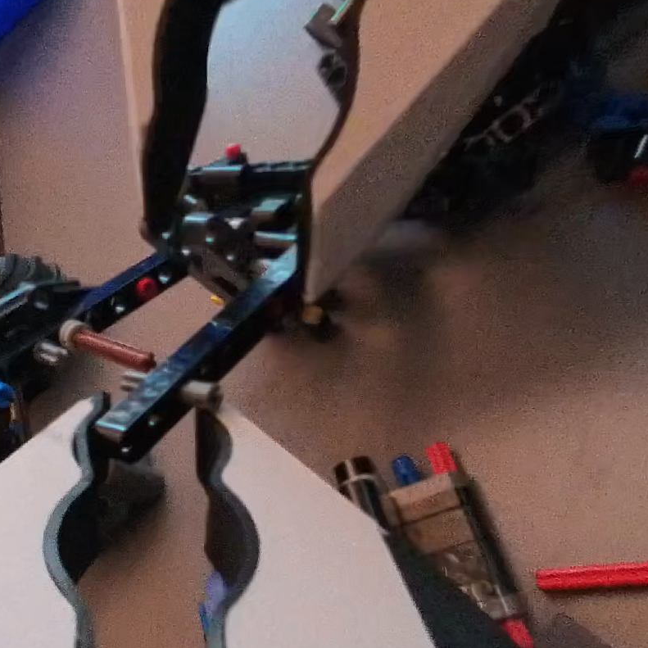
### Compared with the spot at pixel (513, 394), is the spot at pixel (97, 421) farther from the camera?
No

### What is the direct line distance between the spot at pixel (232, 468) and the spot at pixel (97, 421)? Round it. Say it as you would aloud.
Three centimetres

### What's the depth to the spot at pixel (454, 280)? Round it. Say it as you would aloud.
Eighteen centimetres

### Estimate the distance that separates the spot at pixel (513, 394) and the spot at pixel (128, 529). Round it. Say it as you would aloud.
Twelve centimetres

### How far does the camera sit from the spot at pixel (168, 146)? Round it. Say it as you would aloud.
Fourteen centimetres

